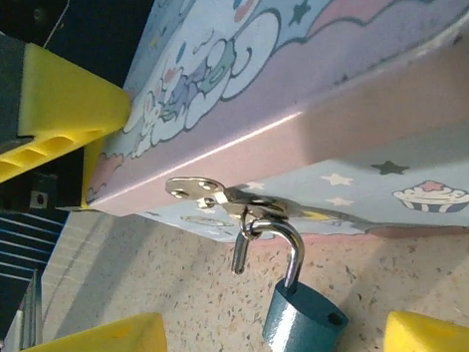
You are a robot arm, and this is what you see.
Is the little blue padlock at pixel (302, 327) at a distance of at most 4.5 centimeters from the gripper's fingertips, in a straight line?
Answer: yes
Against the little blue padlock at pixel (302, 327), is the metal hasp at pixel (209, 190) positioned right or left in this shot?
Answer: left
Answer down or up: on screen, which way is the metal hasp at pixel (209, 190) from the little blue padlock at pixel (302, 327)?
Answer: up
